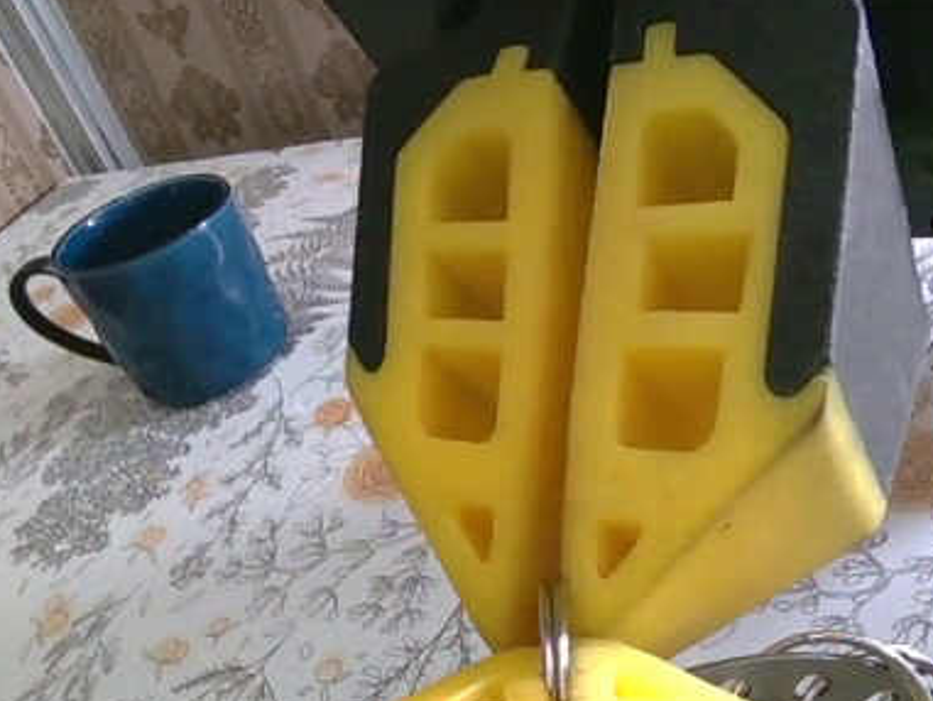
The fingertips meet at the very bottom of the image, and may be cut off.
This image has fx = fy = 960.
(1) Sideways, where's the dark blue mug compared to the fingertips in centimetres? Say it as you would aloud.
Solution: Left: seventeen centimetres
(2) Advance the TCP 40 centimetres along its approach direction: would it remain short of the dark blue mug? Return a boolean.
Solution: False
